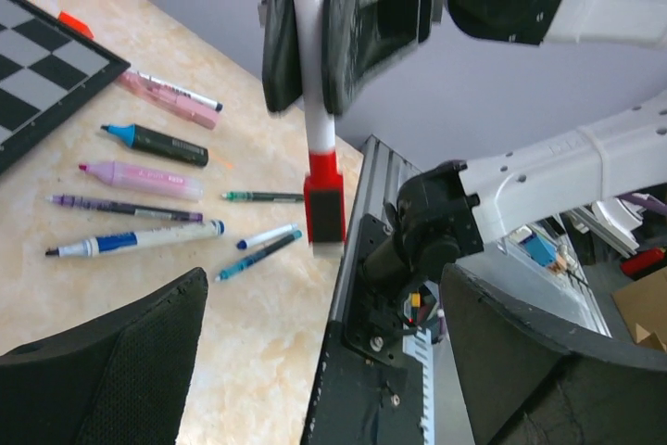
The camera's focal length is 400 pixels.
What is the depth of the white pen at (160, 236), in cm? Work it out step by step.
Physical span ≈ 13.5 cm
Edges: (45, 253), (223, 228)
Span in the image = √((223 - 45)² + (253 - 228)²) = 180 px
Depth = focal length · physical span / span in the image = 400 · 13.5 / 180 = 30.0 cm
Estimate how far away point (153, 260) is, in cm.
32.0
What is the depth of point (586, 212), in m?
1.14
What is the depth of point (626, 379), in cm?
5.8
